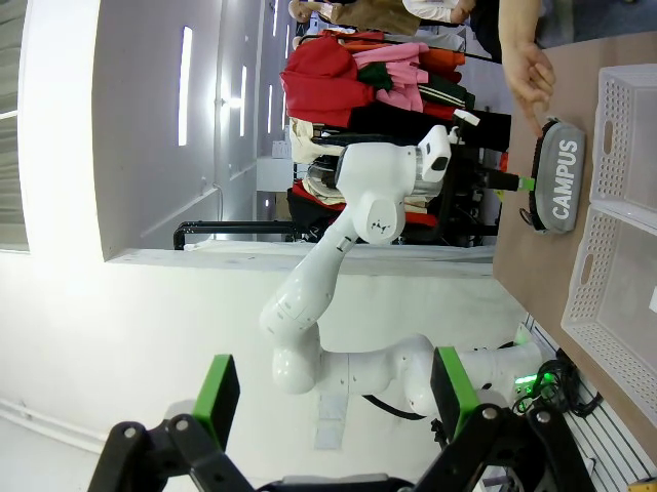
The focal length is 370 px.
camera-to-surface at 192,37 distance - 9.1 feet
viewer distance to the surface at 14,312 - 6.3 feet
direct distance the surface at 14,312–the surface at 192,37 - 8.8 feet
depth reading for the surface at 233,170 - 15.3 feet
